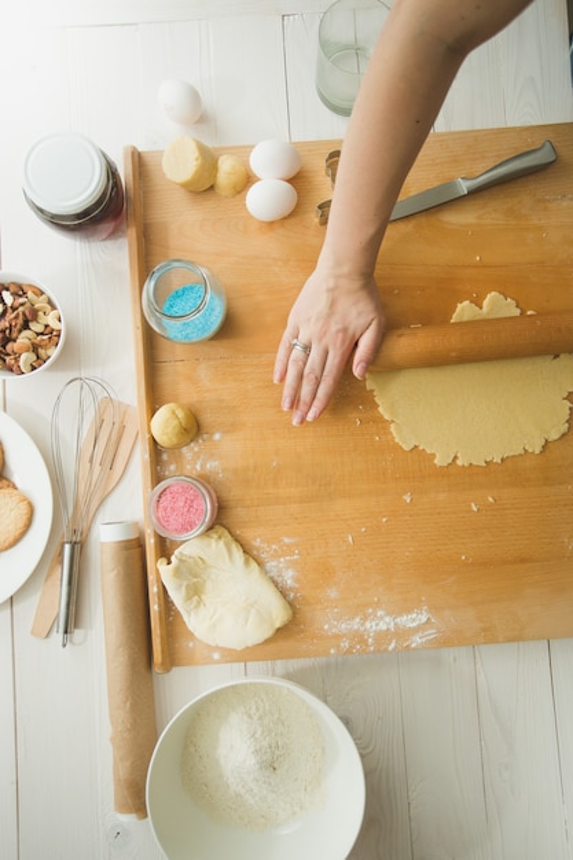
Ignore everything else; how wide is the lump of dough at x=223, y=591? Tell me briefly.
It's about 9.5 cm across.

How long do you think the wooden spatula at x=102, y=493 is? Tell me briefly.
I'd put the wooden spatula at x=102, y=493 at 27.3 cm.

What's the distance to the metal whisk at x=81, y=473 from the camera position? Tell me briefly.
Roughly 85.9 cm from the viewpoint.

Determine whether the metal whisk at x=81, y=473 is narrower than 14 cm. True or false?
True

